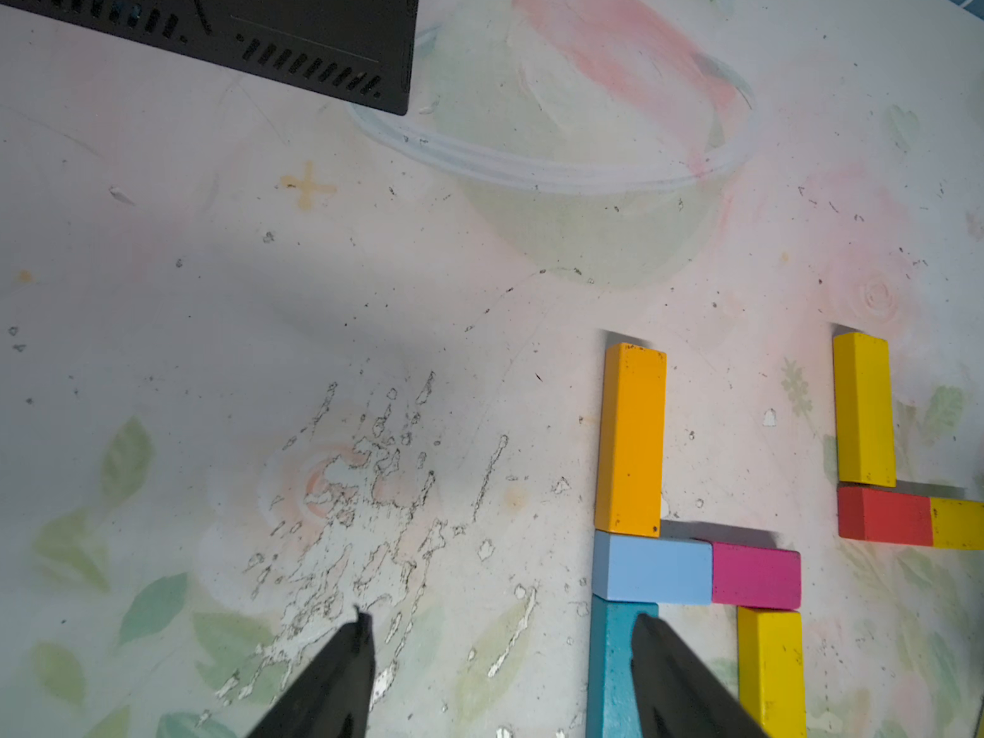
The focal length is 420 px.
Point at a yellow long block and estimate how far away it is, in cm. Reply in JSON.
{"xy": [635, 368], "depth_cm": 21.9}
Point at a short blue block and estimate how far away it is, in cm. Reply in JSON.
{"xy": [656, 571], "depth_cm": 20.7}
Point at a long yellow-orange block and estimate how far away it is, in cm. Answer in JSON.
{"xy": [858, 352], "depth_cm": 27.0}
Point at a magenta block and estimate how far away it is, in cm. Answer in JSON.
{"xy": [757, 576], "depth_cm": 22.4}
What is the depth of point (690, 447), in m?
0.240
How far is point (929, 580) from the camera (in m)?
0.280
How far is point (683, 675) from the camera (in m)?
0.072
